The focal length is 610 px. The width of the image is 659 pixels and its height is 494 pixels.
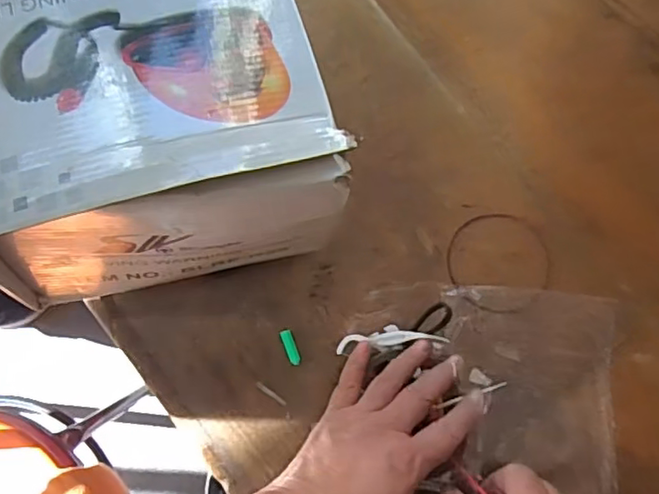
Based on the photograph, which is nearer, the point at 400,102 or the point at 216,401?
the point at 216,401

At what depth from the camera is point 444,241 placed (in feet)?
1.55

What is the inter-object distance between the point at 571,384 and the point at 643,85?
0.24 metres

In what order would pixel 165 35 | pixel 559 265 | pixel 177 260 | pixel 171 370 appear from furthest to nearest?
pixel 559 265 → pixel 171 370 → pixel 177 260 → pixel 165 35

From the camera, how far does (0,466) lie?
0.70 meters

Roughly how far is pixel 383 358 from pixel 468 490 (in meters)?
0.10

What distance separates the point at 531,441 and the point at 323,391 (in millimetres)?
142

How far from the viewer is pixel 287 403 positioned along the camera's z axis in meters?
0.43

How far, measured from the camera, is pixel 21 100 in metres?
0.29

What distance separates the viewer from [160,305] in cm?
43.3

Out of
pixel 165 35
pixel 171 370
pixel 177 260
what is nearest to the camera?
pixel 165 35

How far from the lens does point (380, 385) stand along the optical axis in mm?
408

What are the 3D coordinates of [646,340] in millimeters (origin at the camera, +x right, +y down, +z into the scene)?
(221, 66, 475)

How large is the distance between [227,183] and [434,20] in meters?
0.29

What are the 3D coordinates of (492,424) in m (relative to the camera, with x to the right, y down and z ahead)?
(0.106, 0.119, 0.432)

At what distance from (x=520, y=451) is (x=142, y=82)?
1.114 ft

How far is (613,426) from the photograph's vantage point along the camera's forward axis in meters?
0.46

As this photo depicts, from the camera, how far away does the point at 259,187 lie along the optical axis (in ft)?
1.00

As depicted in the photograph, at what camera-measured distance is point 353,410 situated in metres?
0.40

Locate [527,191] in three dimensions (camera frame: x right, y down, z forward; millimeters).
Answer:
(145, -43, 485)

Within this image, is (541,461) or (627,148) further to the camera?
(627,148)

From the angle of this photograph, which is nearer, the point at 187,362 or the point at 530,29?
the point at 187,362

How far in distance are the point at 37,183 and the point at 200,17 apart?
12.8cm
